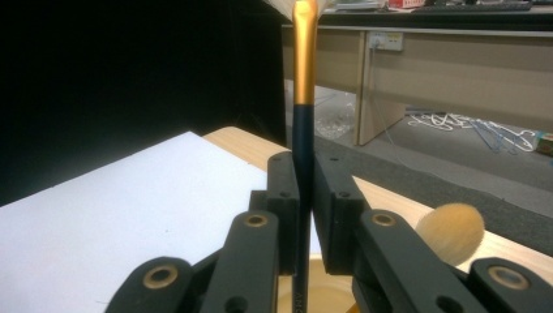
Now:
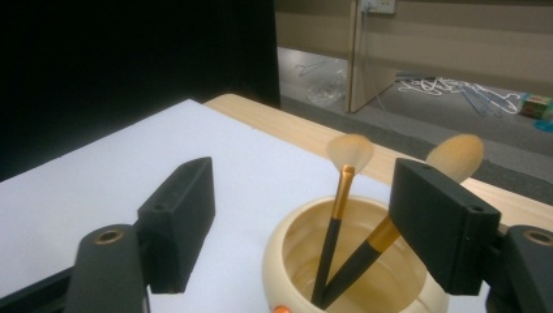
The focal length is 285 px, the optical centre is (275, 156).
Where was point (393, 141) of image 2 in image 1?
[402, 176]
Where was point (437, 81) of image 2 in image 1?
[448, 116]
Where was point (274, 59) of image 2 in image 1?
[281, 91]
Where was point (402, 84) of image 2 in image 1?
[412, 118]
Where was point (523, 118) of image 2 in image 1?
[539, 156]
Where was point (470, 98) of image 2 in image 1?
[482, 134]
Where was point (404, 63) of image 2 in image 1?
[413, 98]
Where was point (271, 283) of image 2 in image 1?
out of view
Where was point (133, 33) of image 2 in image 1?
[144, 65]
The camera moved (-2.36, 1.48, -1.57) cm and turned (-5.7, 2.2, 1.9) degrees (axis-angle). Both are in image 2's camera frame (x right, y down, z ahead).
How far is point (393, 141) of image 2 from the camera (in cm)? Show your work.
Match in image 1: (402, 176)
Lens distortion: small
Corrected for the turn = (402, 176) rotated by (5.7, -2.2, -1.9) degrees = (389, 144)
Parallax in x = 389 - 393 = -4 px, too small to triangulate
Depth ≈ 147.8 cm
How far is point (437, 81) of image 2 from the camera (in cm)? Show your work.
Match in image 1: (448, 116)
Lens distortion: small
Corrected for the turn = (448, 116) rotated by (5.7, -2.2, -1.9) degrees = (435, 82)
Parallax in x = 435 - 437 = -2 px, too small to triangulate
Depth ≈ 194.3 cm
